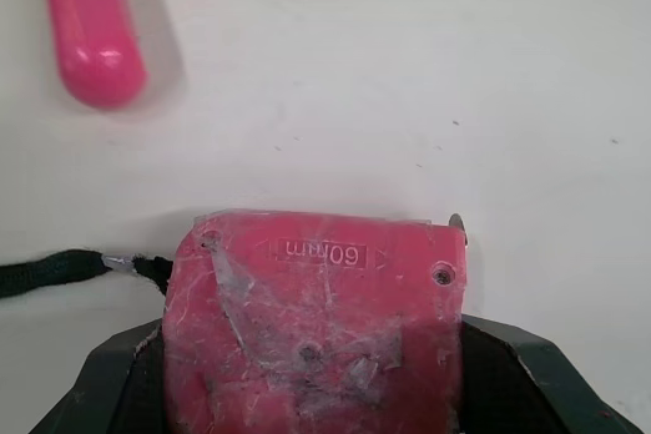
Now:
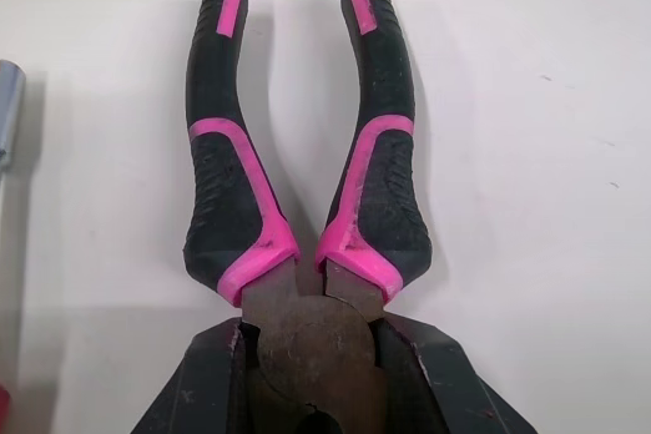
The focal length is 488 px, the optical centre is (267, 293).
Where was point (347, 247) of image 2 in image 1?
moved
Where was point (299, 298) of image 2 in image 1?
moved
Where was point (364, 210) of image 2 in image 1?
moved
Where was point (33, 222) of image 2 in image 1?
out of view
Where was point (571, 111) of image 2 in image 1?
out of view
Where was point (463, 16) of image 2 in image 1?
out of view
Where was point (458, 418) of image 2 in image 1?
on the gripper
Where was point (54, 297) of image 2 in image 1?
out of view
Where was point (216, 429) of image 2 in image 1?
on the gripper
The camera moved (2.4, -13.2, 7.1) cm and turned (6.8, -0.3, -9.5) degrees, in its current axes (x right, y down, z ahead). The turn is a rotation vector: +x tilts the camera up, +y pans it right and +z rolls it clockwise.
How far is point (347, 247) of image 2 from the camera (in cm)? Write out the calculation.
Same point in image 1: it moved, so can't triangulate
Estimated depth ≈ 9.2 cm
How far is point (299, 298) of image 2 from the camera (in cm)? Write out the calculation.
Same point in image 1: it moved, so can't triangulate
Estimated depth ≈ 8.9 cm
